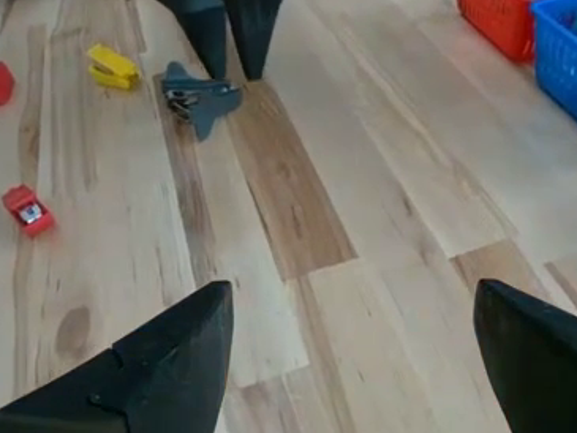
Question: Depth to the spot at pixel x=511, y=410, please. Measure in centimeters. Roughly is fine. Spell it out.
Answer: Nine centimetres

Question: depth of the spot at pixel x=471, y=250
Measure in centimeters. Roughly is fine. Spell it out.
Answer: Twenty-eight centimetres

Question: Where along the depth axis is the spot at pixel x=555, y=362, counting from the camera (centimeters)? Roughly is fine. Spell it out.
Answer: Eight centimetres

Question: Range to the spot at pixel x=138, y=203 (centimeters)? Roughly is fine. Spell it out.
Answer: Thirty-three centimetres

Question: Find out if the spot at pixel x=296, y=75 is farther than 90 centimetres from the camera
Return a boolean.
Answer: False

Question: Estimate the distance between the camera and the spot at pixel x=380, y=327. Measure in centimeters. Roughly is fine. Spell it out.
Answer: Twenty-five centimetres

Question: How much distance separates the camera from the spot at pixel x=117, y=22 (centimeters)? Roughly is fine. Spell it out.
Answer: Forty-nine centimetres

